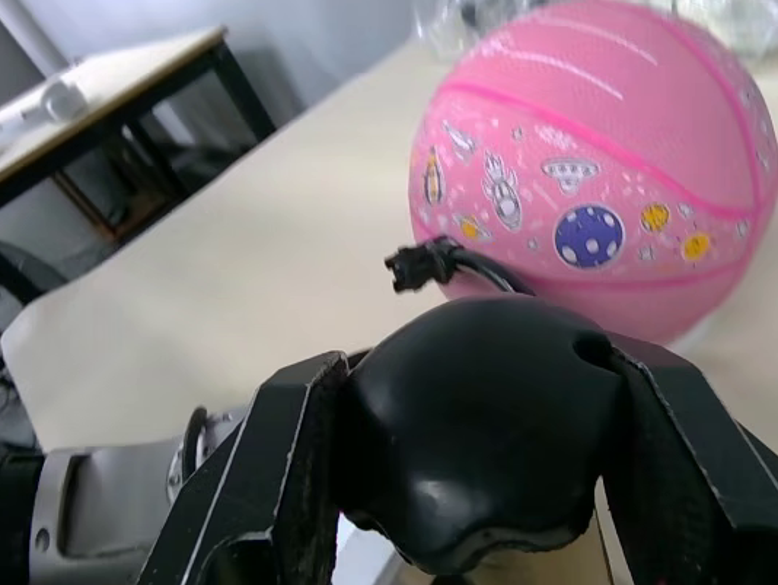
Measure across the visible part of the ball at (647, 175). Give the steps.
Physical size ≈ 15.7 cm
Endpoints: (444, 79), (764, 231)
Size in the image = √((764 - 444)² + (231 - 79)²) = 354 px
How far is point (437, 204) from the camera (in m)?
0.261
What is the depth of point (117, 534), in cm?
23.2
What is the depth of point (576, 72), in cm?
22.2
